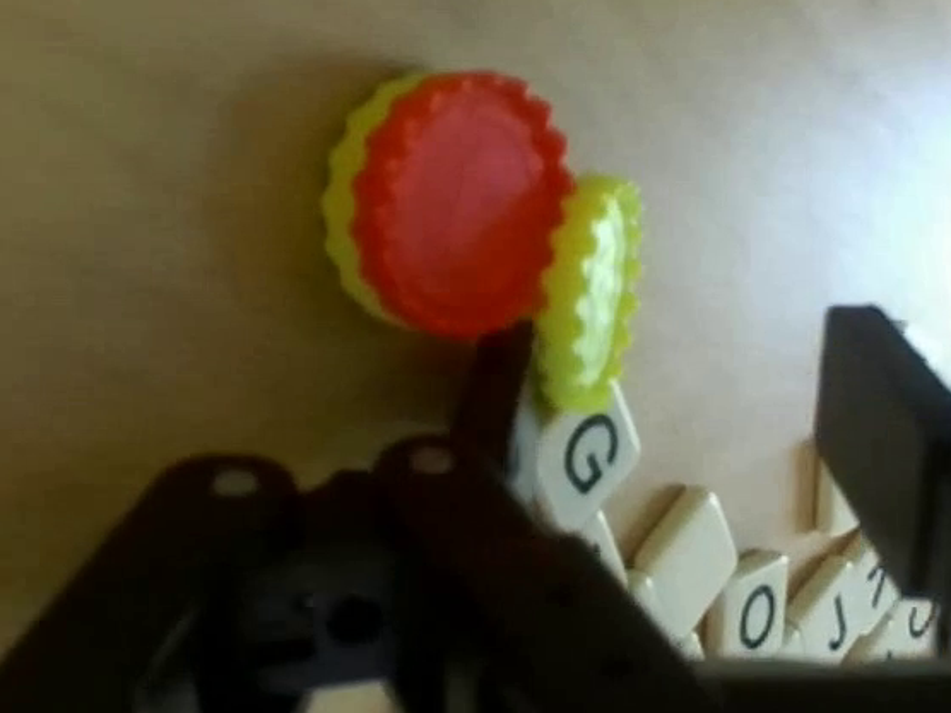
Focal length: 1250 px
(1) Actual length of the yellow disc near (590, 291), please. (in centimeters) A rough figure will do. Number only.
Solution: 3
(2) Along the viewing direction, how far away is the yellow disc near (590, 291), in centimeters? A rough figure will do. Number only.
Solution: 15
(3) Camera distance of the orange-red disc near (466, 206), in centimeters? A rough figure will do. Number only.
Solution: 14
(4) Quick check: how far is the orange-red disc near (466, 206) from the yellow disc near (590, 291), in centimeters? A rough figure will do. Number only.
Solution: 2
